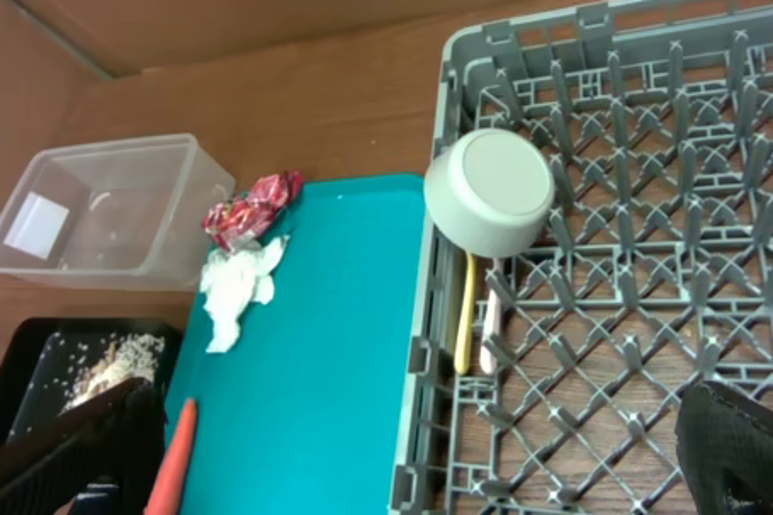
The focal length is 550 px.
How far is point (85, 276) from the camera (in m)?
0.651
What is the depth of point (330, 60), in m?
0.783
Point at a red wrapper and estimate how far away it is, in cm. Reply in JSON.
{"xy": [242, 218], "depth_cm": 64.4}
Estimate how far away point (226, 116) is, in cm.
81.6
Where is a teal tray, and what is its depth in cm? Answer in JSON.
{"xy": [298, 395], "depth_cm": 56.3}
